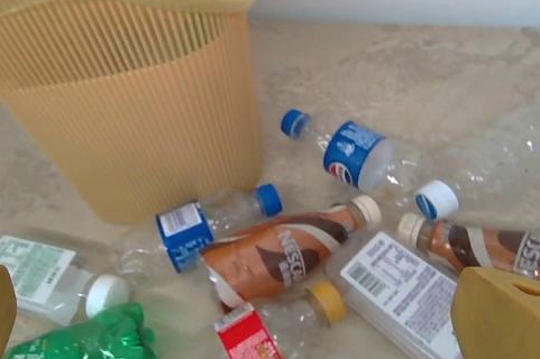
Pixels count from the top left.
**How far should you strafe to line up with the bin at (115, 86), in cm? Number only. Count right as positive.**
-8.8

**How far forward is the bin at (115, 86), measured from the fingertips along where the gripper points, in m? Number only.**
0.233

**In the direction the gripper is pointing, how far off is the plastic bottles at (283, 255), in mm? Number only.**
200

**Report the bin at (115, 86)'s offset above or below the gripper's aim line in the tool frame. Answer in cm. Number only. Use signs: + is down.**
+4.6

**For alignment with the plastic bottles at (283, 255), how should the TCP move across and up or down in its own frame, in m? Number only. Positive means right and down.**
[+0.040, +0.176]

